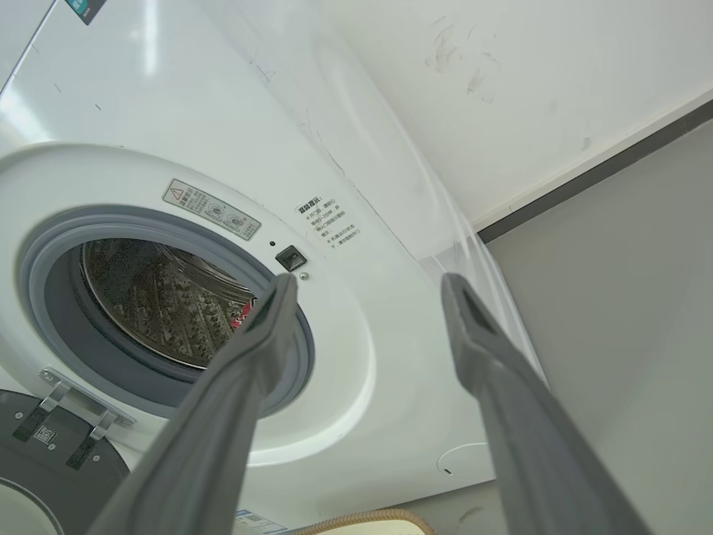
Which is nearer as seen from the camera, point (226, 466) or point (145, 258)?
point (226, 466)

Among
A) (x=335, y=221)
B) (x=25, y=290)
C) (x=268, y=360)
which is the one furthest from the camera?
(x=25, y=290)

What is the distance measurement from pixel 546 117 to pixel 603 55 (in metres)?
0.152

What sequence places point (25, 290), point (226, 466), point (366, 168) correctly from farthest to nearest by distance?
point (25, 290)
point (366, 168)
point (226, 466)

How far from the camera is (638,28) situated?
0.675 m

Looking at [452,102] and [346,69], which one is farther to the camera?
[452,102]

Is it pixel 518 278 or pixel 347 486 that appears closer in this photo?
pixel 347 486

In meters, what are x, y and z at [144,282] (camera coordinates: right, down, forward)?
(-0.426, 0.030, 0.736)

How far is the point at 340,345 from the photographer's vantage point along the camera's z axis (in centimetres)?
41.4

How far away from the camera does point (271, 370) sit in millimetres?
88

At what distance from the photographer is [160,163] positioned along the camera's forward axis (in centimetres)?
30.2

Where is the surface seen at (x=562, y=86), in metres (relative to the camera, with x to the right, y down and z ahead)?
(0.439, -0.386, 0.754)

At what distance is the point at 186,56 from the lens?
9.37 inches

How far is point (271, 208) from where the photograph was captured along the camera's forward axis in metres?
0.297

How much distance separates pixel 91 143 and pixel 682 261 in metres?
0.832

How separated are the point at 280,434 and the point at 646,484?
0.483m

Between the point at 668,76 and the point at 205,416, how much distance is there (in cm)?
102.7

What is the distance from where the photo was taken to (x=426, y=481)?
547 mm

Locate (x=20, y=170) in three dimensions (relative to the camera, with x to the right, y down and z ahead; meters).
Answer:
(-0.294, -0.085, 0.312)

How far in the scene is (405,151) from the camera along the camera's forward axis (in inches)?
23.34

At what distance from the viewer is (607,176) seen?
849mm

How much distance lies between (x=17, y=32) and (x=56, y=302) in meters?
0.316

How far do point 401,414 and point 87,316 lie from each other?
446 mm
